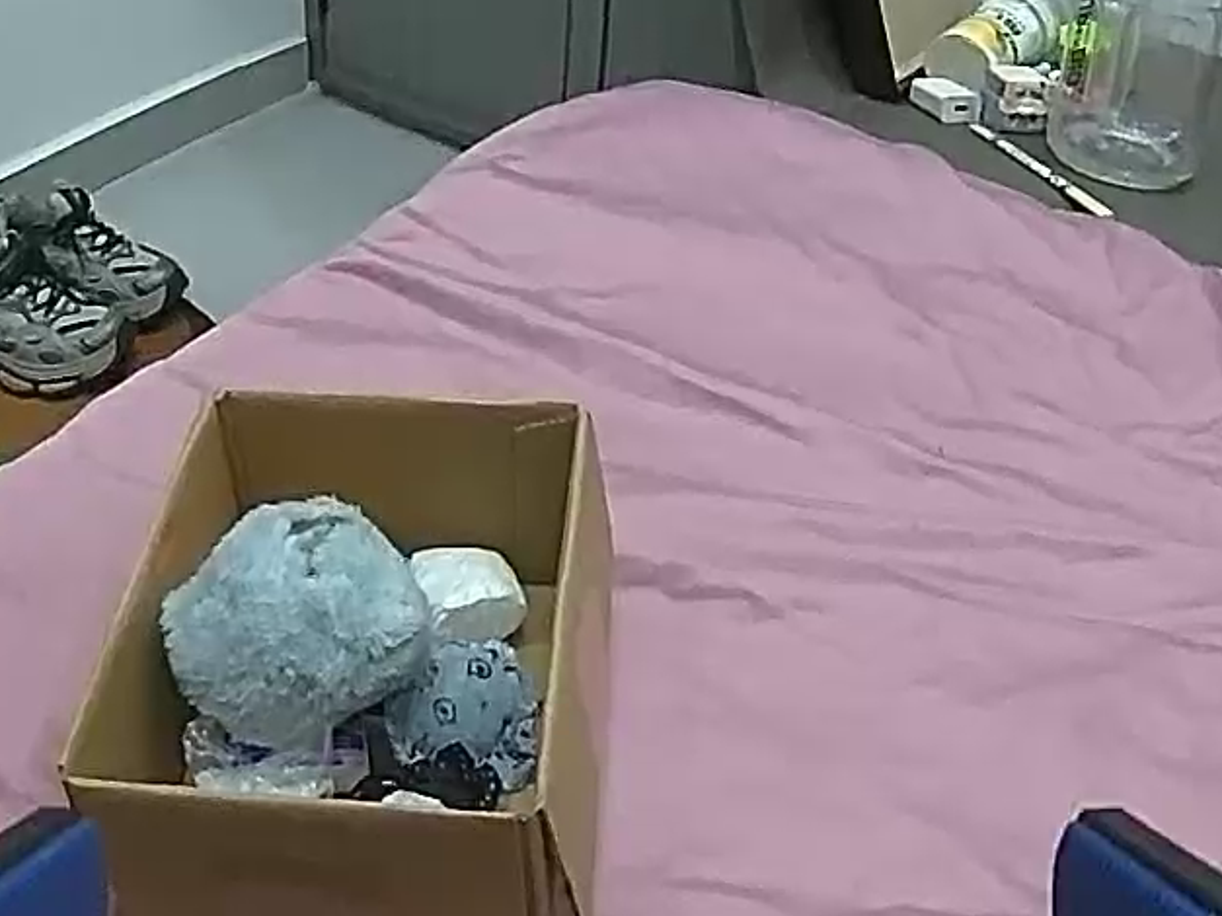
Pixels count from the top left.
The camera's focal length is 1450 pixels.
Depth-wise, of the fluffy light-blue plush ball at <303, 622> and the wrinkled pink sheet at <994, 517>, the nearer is the fluffy light-blue plush ball.
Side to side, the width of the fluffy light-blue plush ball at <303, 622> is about 92mm.
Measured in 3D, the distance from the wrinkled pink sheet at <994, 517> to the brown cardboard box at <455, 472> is 258mm.
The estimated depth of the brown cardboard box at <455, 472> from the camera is 586mm.
